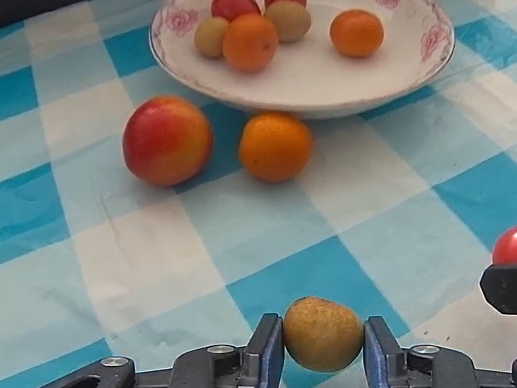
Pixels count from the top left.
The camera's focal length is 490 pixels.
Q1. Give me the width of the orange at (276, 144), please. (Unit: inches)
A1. I'd say 1.3 in.

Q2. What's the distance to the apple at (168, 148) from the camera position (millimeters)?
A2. Close to 207 mm.

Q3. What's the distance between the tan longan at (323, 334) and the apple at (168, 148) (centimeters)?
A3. Somewhere around 11.5 cm.

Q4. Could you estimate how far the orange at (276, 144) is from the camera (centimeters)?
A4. It's about 21.8 cm away.

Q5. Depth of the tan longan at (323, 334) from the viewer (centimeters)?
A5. Roughly 14.1 cm.

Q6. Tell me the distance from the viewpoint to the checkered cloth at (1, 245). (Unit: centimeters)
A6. I'd say 19.5 cm.

